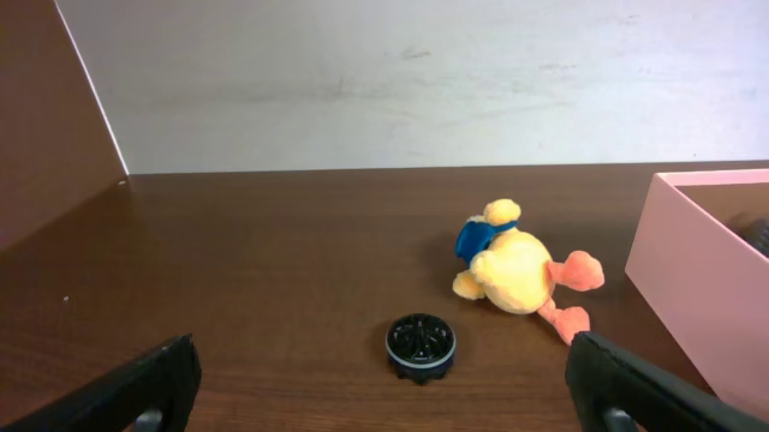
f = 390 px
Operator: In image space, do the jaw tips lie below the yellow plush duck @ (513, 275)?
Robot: Yes.
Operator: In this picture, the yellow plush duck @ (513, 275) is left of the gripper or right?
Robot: Hmm, right.
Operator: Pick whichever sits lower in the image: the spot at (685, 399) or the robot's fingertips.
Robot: The spot at (685, 399) is lower in the image.
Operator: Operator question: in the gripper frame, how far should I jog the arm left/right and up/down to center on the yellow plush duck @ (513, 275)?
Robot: Go 3.9in to the right and 4.1in down.
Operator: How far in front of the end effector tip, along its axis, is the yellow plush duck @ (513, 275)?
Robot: Something like 7.2in.
